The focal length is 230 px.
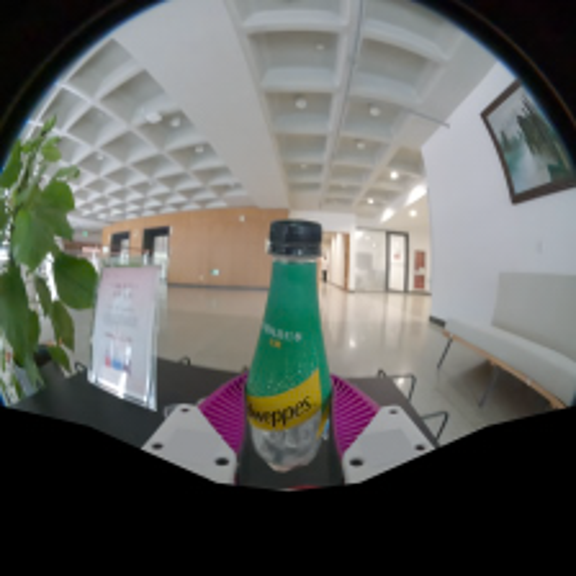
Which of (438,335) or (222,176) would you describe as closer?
(438,335)

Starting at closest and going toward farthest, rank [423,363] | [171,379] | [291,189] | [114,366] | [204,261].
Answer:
[114,366], [171,379], [423,363], [291,189], [204,261]

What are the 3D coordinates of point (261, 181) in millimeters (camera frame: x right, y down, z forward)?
(-652, -2532, 4931)

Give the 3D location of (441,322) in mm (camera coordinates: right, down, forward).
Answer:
(2189, 506, 2654)

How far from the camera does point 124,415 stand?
30.1 centimetres

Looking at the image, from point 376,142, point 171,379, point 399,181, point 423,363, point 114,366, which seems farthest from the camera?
point 399,181

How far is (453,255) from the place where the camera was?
2359mm

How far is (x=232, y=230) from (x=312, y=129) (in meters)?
5.122

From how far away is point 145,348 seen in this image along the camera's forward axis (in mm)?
389

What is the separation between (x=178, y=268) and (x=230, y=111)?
6.467 meters

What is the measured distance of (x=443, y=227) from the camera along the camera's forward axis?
2.565 m

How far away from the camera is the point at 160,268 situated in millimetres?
443

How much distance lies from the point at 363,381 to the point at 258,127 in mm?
3523

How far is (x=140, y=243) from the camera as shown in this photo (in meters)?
7.561

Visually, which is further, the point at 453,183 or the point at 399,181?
the point at 399,181

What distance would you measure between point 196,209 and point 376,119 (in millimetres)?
6792

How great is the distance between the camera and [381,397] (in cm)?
47.0

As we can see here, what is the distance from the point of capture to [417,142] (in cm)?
267.7

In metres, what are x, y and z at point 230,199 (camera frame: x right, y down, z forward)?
(-1.845, -2.795, 6.600)

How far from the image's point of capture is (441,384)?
1.138 metres

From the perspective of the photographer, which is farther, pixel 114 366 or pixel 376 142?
pixel 376 142

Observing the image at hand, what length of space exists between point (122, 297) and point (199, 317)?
301.7 centimetres

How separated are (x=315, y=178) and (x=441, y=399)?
5220mm
